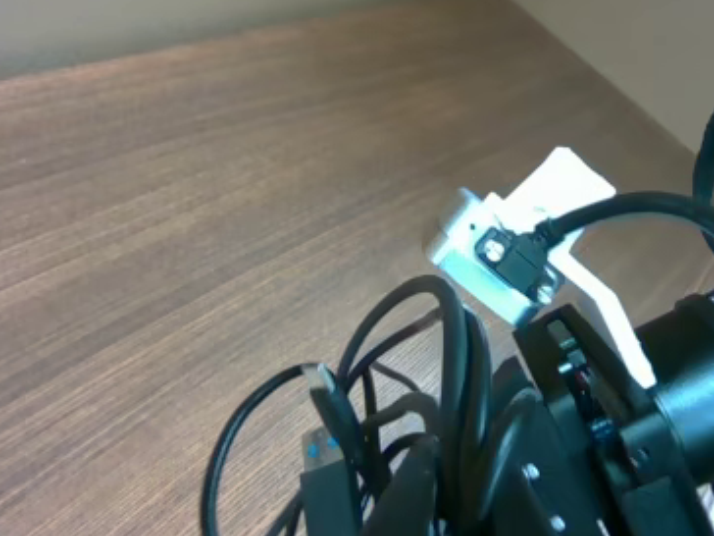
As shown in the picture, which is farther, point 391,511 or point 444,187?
point 444,187

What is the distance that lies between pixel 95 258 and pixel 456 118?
1.308ft

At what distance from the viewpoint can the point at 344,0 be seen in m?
0.754

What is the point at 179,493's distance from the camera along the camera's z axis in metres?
0.374

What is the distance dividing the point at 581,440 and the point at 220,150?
16.77 inches

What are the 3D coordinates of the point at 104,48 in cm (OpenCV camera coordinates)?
(-21.0, -18.7, 57.4)

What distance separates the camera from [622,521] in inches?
6.96

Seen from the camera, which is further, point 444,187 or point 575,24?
point 575,24

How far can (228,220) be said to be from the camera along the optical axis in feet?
1.642

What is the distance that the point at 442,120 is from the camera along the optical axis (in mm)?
675

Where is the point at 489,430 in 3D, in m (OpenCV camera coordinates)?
(0.019, 0.023, 0.090)

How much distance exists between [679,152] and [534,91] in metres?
0.240

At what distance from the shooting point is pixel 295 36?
67.4 centimetres

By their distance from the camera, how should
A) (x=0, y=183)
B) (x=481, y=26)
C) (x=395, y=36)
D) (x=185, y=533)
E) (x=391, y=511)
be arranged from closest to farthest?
(x=391, y=511) → (x=185, y=533) → (x=0, y=183) → (x=395, y=36) → (x=481, y=26)

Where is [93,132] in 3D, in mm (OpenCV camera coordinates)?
(-193, -102, 509)

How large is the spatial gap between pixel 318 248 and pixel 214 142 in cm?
12.7

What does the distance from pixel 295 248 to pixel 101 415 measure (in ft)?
0.590

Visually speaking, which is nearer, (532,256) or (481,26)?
(532,256)

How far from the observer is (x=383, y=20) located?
2.486 feet

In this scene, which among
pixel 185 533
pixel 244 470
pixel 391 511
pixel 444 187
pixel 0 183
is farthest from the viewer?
pixel 444 187

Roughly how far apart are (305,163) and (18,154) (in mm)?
206

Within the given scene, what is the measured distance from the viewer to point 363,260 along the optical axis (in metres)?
0.521

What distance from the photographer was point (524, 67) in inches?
32.07
